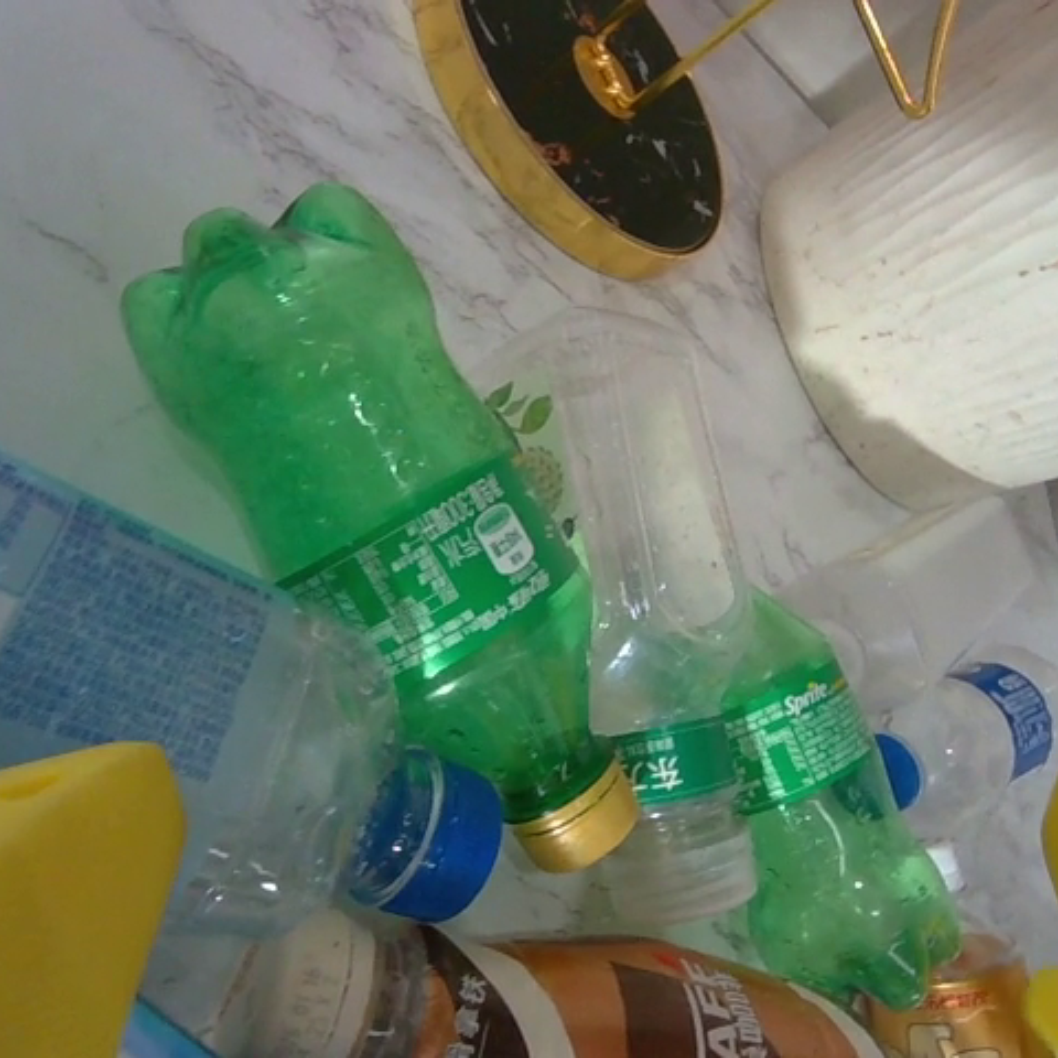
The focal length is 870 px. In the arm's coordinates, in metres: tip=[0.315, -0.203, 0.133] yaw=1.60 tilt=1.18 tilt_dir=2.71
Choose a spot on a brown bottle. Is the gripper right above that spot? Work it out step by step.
Brown bottle: pixel (344, 990)
Going straight down, the gripper lands at: (296, 835)
Gap right in the image ~ 0.024 m
Gap up in the image ~ -0.024 m
Image right, in the arm's axes = (cos(yaw), sin(yaw)) = (cos(1.60), sin(1.60)) = (-0.029, 1.000)
Image up, in the arm's axes = (-sin(yaw), cos(yaw)) = (-1.000, -0.029)
Move = gap right * image right + gap up * image up = 0.024 * (-0.029, 1.000) + (-0.024) * (-1.000, -0.029) = (0.023, 0.025) m
New position = tip + move = (0.315, -0.203) + (0.023, 0.025) = (0.338, -0.178) m
Length of the move = sqrt(0.023**2 + 0.025**2) = 0.034 m
Lined up (within 0.02 m)? 0.034 >= 0.02, so no
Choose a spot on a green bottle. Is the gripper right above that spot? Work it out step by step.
Green bottle: pixel (289, 347)
Going straight down, the gripper lands at: (296, 835)
Gap right in the image ~ -0.016 m
Gap up in the image ~ 0.091 m
Image right, in the arm's axes = (cos(yaw), sin(yaw)) = (cos(1.60), sin(1.60)) = (-0.029, 1.000)
Image up, in the arm's axes = (-sin(yaw), cos(yaw)) = (-1.000, -0.029)
Move = gap right * image right + gap up * image up = -0.016 * (-0.029, 1.000) + 0.091 * (-1.000, -0.029) = (-0.091, -0.019) m
New position = tip + move = (0.315, -0.203) + (-0.091, -0.019) = (0.224, -0.222) m
Length of the move = sqrt((-0.091)**2 + (-0.019)**2) = 0.093 m
Lined up (within 0.02 m)? 0.093 >= 0.02, so no
